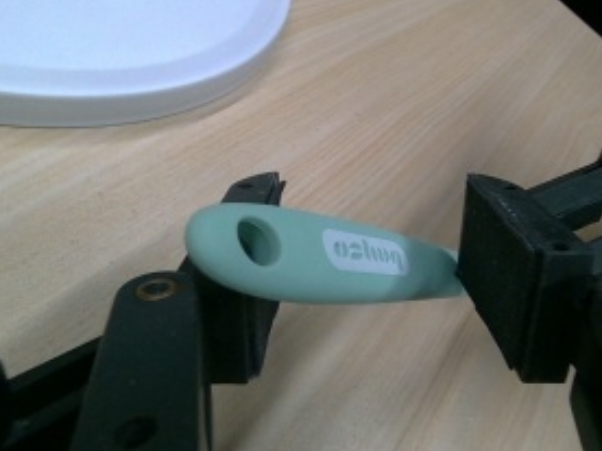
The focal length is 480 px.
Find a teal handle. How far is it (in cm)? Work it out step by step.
Position in the image: (286, 253)
Endpoints: (316, 302), (330, 218)
Apparent size = √((330 - 316)² + (302 - 218)²) = 85 px
Real size ≈ 1.5 cm
Distance = focal length × real size / apparent size = 480 × 1.5 / 85 = 8.5 cm
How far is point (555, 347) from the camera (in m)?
0.082
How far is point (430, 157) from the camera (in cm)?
21.2
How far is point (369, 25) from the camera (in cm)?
25.1
